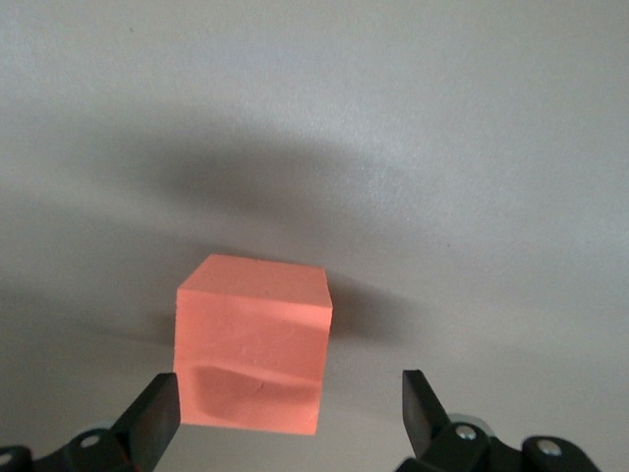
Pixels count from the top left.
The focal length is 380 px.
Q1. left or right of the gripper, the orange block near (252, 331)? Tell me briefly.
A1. Confirmed: left.

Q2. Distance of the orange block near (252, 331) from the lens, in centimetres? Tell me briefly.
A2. Depth: 15 cm.

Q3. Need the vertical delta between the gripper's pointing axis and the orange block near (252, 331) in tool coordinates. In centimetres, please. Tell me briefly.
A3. Roughly 2 cm up.

